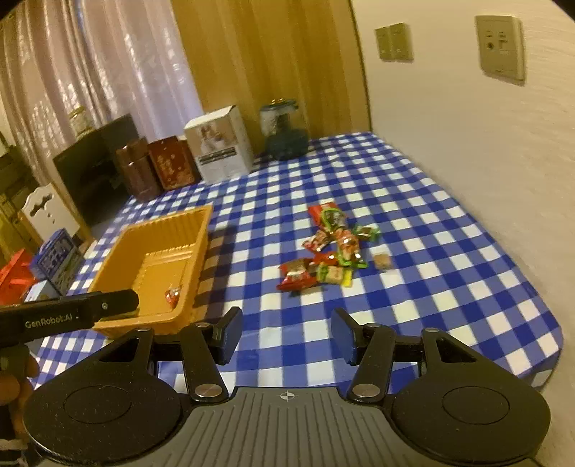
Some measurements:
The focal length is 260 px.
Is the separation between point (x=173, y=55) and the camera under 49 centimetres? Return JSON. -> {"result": false}
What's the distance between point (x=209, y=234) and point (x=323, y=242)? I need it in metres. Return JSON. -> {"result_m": 0.24}
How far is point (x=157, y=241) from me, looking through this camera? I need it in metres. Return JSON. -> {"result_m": 0.51}
